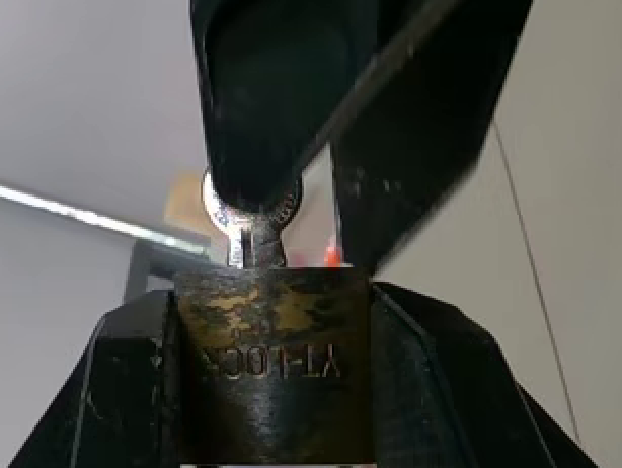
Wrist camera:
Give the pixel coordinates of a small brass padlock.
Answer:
(x=272, y=351)
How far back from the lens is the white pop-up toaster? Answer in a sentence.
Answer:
I'd need a view that shows the white pop-up toaster, and this one doesn't.
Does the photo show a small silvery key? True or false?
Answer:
True.
